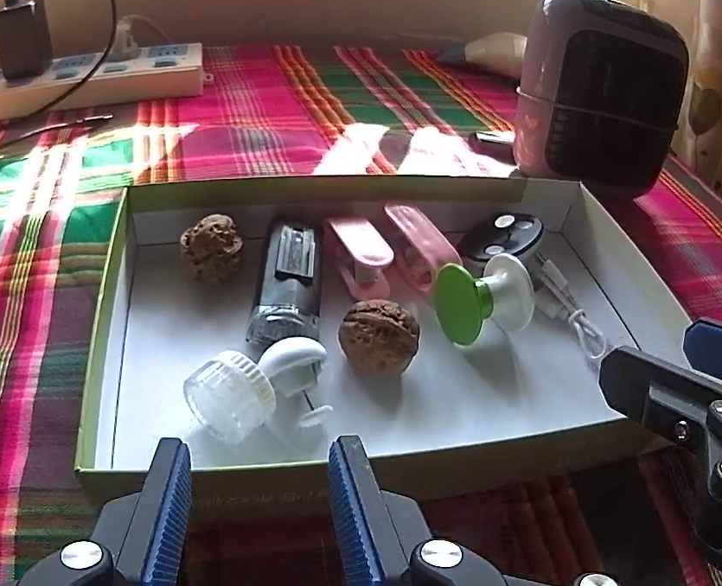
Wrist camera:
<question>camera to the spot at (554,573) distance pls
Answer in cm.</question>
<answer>The spot at (554,573) sits about 15.5 cm away.</answer>
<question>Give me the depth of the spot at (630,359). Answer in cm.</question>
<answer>I'd estimate 13.8 cm.</answer>
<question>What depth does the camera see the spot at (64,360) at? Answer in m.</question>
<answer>Looks like 0.186 m.</answer>
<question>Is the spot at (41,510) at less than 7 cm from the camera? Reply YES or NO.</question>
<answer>NO.</answer>
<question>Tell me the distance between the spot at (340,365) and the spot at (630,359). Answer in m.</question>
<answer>They're about 0.110 m apart.</answer>
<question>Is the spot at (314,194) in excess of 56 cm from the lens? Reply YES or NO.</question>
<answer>NO.</answer>
